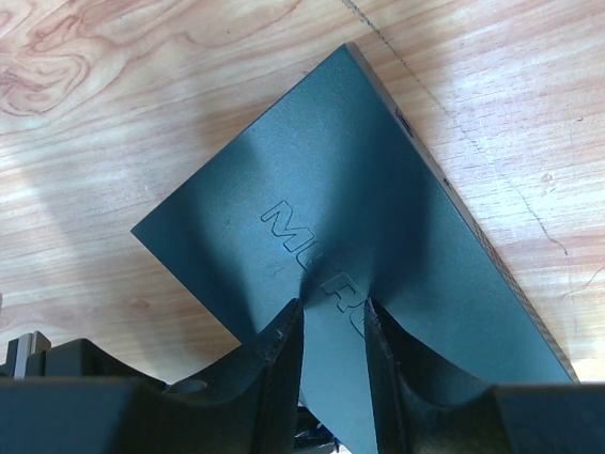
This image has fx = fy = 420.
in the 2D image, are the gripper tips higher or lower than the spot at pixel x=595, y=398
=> higher
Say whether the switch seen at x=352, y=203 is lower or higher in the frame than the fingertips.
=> higher
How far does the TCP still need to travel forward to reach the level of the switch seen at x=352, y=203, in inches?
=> roughly 0.7 inches
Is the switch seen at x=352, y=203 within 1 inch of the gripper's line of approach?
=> nope
